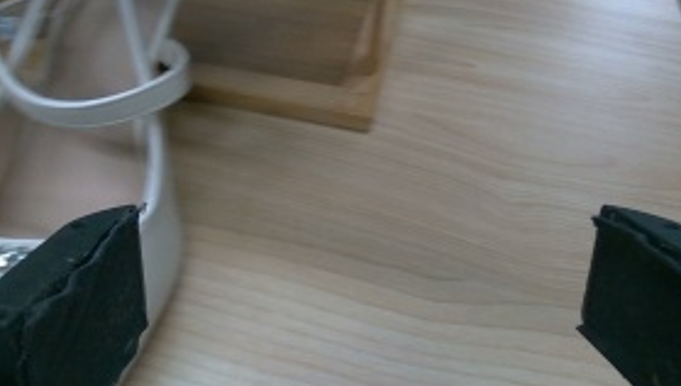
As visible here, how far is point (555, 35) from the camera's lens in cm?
34.1

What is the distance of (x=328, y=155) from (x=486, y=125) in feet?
0.278

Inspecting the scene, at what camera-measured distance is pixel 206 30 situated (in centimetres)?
30.7

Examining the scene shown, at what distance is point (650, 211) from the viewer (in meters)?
0.237

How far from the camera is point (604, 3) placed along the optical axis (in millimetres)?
376

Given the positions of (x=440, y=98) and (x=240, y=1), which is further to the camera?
(x=240, y=1)

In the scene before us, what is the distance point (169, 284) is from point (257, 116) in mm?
107

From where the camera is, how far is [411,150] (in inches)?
10.03

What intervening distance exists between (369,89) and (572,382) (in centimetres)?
16.0

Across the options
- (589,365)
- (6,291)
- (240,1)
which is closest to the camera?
(6,291)

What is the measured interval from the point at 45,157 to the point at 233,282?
89 millimetres

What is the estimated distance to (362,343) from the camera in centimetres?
18.4

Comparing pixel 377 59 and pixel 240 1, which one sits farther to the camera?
pixel 240 1

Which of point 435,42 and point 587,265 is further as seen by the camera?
point 435,42

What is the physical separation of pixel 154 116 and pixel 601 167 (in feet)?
0.663

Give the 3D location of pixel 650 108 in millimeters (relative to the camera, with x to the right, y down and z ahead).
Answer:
(167, -45, 291)

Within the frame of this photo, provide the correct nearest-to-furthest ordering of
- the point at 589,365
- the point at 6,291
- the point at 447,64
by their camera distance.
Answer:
the point at 6,291, the point at 589,365, the point at 447,64

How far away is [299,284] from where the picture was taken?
199 millimetres

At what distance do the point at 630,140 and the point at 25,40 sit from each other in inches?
10.68

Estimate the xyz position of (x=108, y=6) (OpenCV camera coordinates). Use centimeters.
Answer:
(-9.2, -7.4, 20.5)

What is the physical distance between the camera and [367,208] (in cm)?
22.7

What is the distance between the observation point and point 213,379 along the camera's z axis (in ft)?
0.561

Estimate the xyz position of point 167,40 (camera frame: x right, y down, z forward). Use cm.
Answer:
(-6.9, -6.1, 20.8)
